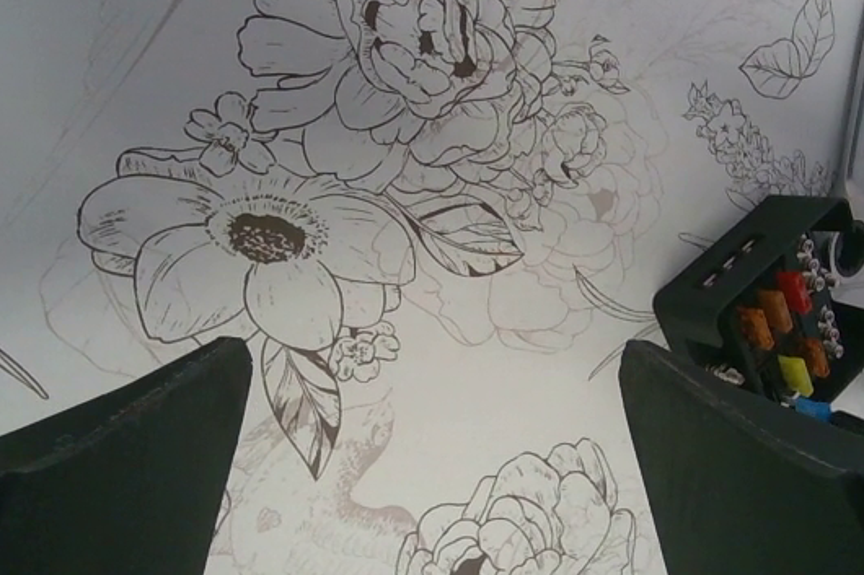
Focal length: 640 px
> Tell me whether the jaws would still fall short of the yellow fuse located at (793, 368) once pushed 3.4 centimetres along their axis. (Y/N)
Y
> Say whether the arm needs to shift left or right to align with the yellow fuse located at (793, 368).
Right
